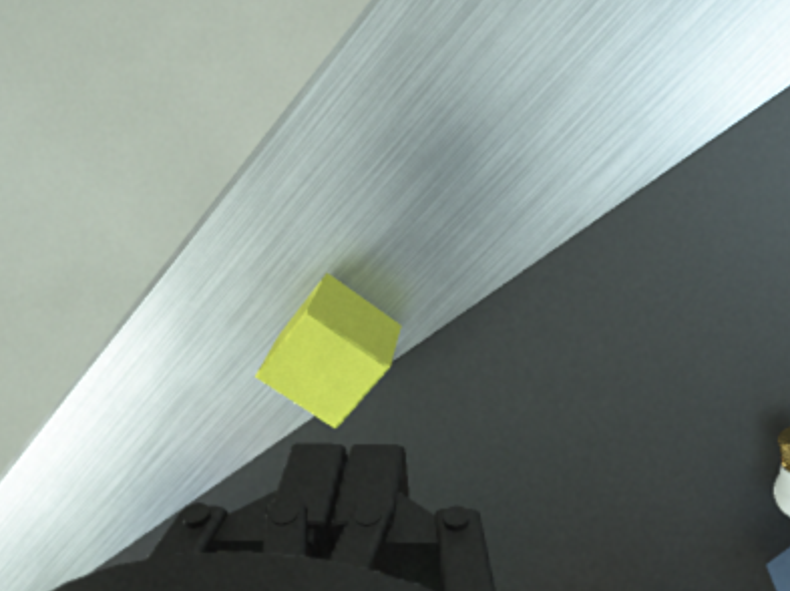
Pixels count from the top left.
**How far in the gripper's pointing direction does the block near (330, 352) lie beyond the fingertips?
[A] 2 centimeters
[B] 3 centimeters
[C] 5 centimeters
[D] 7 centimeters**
[D]

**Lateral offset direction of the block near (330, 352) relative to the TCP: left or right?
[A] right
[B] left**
[B]

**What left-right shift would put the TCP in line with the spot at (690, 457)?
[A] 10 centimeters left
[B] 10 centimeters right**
[B]

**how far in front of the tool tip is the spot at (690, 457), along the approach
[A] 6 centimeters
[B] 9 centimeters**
[B]

